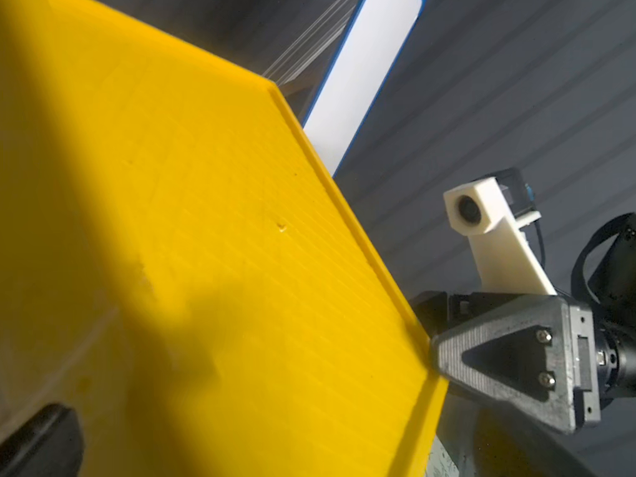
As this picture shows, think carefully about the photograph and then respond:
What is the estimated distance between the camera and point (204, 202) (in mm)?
143

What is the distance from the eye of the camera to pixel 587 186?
689 millimetres

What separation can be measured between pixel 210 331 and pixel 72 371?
36 mm

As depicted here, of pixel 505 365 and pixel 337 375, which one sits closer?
pixel 337 375

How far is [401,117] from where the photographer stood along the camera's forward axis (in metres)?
0.768

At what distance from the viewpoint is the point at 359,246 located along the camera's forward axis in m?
0.249

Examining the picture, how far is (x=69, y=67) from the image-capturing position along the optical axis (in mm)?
117

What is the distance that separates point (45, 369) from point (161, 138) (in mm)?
75

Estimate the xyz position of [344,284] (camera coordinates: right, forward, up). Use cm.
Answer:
(1.1, 20.6, -1.9)

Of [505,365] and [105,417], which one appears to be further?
[505,365]

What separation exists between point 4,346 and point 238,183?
94mm

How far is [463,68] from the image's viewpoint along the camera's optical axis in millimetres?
721

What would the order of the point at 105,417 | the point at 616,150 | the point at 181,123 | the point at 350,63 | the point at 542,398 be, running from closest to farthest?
the point at 105,417
the point at 181,123
the point at 542,398
the point at 350,63
the point at 616,150

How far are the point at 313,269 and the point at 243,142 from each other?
6.5cm

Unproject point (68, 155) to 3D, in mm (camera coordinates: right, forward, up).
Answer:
(-68, 106, 21)

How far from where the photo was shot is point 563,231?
27.96 inches

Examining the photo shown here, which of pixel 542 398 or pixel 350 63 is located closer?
pixel 542 398

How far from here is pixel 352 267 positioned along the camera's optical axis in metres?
0.224

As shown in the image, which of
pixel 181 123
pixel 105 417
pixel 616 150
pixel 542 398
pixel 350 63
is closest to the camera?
pixel 105 417

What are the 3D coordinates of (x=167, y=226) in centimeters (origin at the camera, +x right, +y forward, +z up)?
(-4.6, 12.2, 0.4)

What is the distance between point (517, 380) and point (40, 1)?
0.265 meters

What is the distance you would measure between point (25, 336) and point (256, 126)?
14.3 centimetres

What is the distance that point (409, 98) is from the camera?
0.758 m
